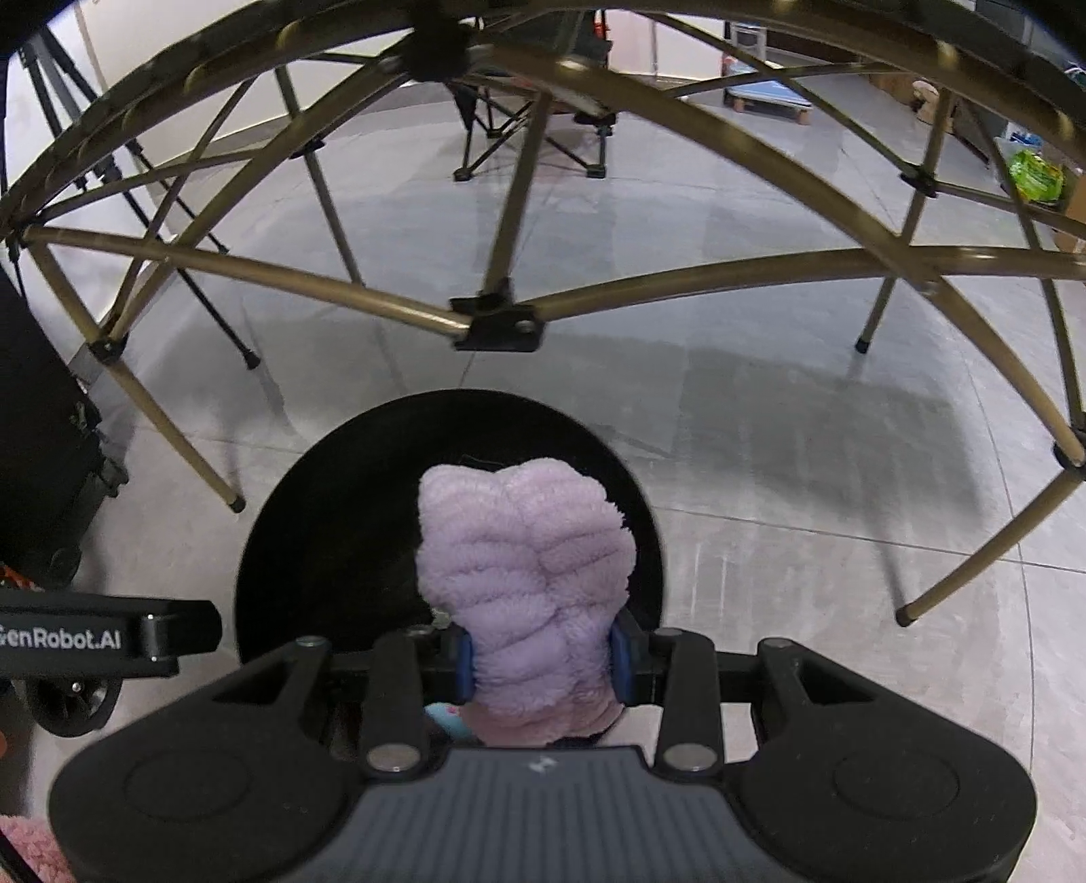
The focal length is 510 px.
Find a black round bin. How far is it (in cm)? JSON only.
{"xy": [333, 541], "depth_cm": 31.0}
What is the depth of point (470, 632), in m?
0.11
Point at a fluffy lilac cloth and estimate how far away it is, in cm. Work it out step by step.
Pixel: (526, 553)
Edges: (440, 609), (627, 597)
Apparent size = √((627 - 440)² + (609 - 597)²) = 187 px
Real size ≈ 4.8 cm
Depth = focal length × real size / apparent size = 510 × 4.8 / 187 = 13.1 cm
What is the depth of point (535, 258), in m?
0.80
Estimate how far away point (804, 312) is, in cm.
69.0
